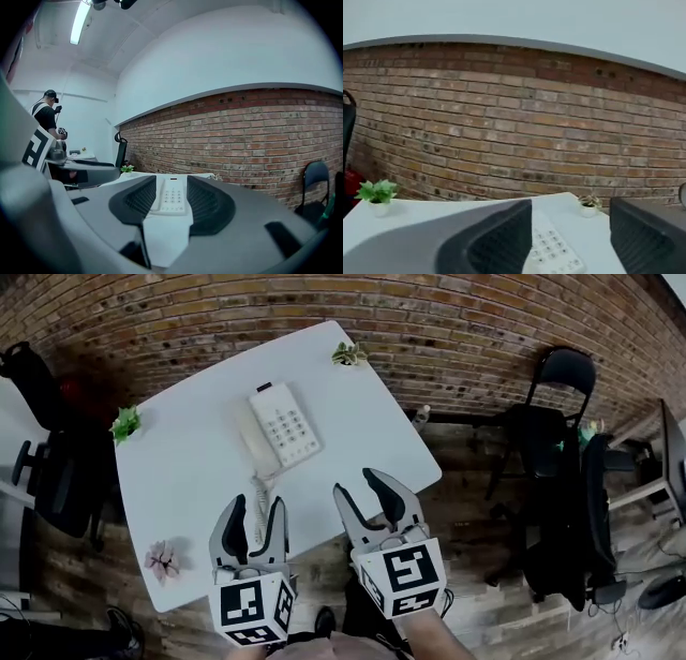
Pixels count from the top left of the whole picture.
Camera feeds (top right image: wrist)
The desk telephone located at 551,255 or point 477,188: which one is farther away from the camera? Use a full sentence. Given the desk telephone located at 551,255 and point 477,188, the farther one from the lens is point 477,188.
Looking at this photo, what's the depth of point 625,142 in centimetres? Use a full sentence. Point 625,142 lies at roughly 72.0 centimetres from the camera.
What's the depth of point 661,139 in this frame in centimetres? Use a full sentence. The scene depth at point 661,139 is 67.3 centimetres.
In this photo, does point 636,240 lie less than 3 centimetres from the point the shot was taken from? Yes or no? no
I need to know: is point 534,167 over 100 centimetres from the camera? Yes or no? no
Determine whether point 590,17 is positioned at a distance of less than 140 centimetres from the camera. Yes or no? yes
